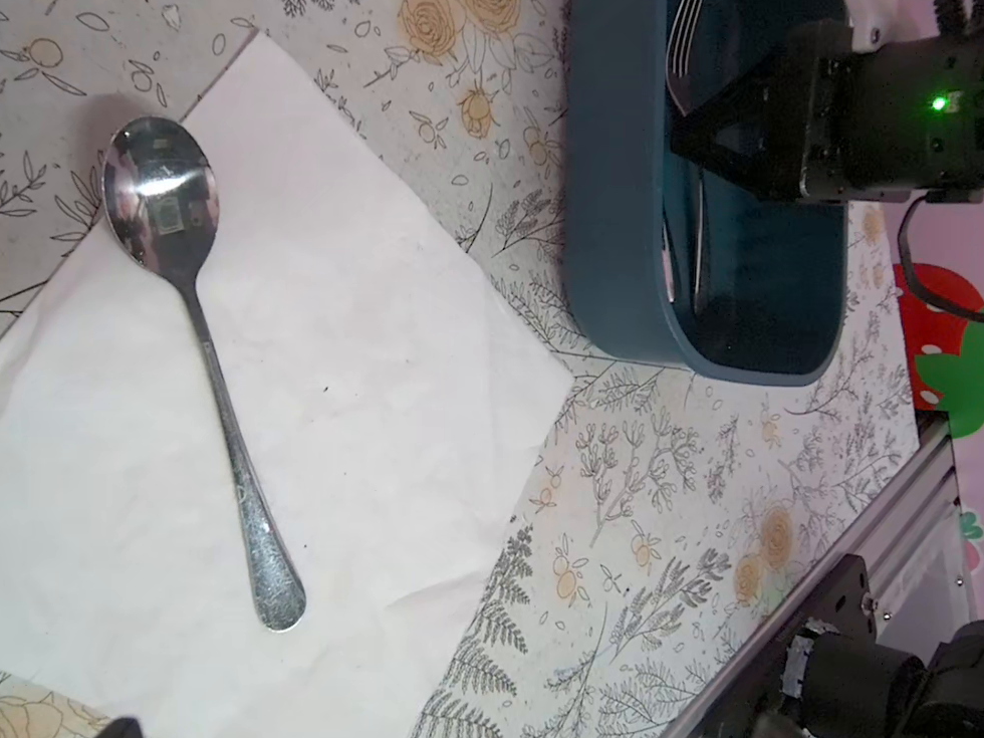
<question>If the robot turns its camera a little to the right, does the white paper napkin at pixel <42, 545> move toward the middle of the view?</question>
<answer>No.</answer>
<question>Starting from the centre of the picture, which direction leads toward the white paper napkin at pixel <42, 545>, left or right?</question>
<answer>Left.</answer>
